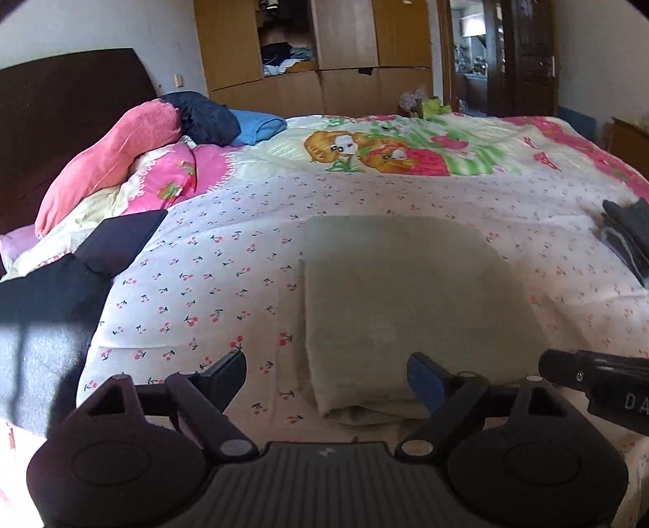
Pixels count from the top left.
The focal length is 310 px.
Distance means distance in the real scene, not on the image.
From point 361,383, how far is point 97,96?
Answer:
approx. 122.4 cm
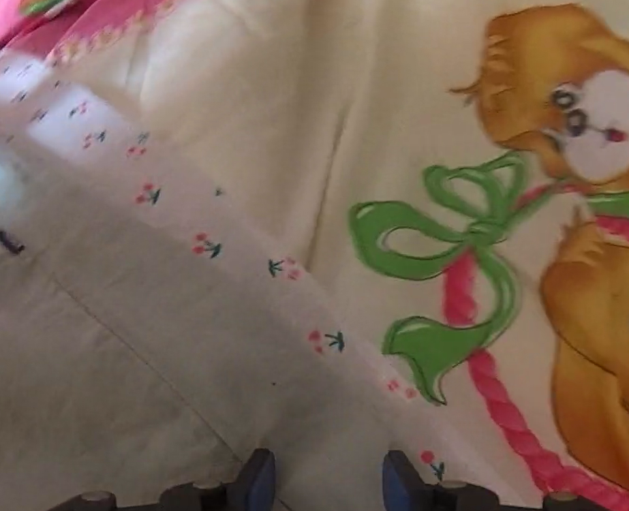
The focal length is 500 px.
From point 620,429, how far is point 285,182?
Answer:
approx. 17.4 cm
